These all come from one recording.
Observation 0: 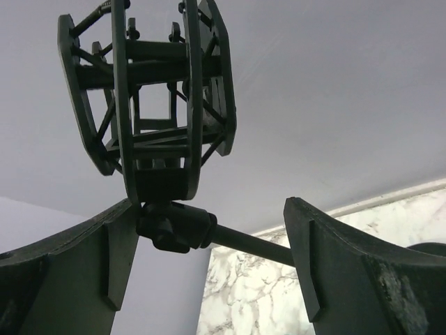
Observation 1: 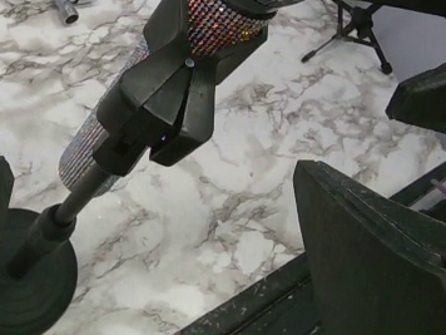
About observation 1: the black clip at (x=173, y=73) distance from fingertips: 4.3 cm
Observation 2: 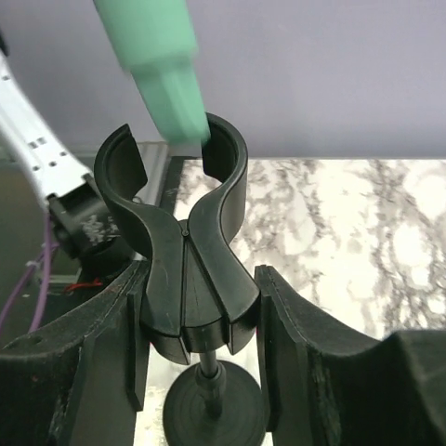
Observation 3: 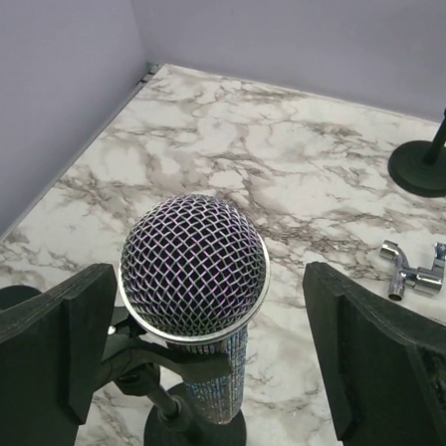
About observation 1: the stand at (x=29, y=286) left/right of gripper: Left
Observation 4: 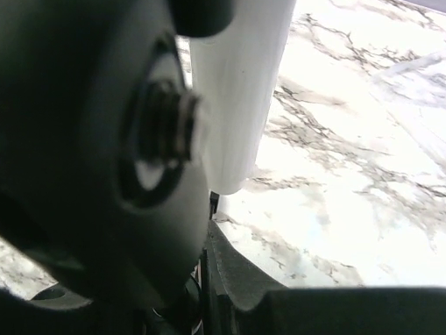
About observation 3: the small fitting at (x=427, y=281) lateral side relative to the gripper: Right
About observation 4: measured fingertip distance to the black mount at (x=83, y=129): 11.0 cm
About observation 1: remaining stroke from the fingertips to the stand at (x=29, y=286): 6.6 cm
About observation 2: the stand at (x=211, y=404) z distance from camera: 36.0 cm
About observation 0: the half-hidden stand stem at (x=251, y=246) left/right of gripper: Right
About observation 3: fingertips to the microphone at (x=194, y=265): 2.8 cm
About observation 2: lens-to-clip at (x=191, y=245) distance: 12.5 cm
